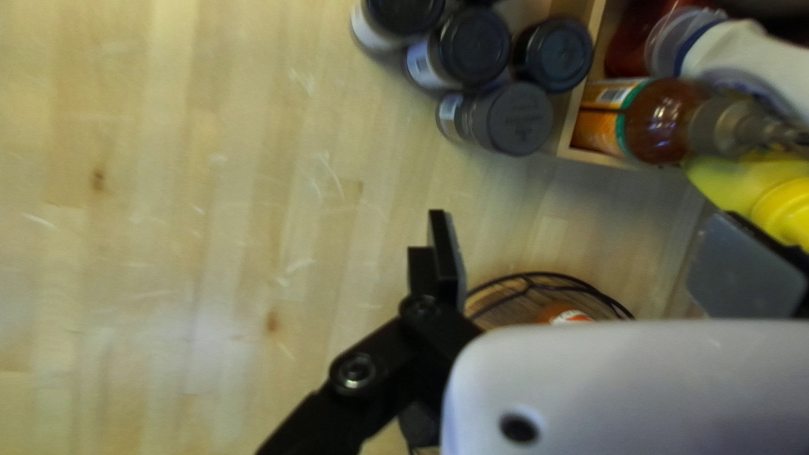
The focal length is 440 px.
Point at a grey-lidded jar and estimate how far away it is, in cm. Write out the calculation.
Location: (498, 119)
Edges: (490, 90), (501, 152)
Span in the image = sqrt((501 - 490)^2 + (152 - 90)^2) = 63 px
Actual span ≈ 3.7 cm
Distance = focal length * actual span / span in the image = 440 * 3.7 / 63 = 25.8 cm
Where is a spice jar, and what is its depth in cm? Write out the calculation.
Location: (552, 54)
Edges: (512, 55), (593, 55)
Span in the image = 593 - 512 = 81 px
Actual span ≈ 4.8 cm
Distance = focal length * actual span / span in the image = 440 * 4.8 / 81 = 26.1 cm
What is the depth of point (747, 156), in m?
0.27
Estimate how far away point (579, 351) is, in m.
0.07
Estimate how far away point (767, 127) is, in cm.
21.9
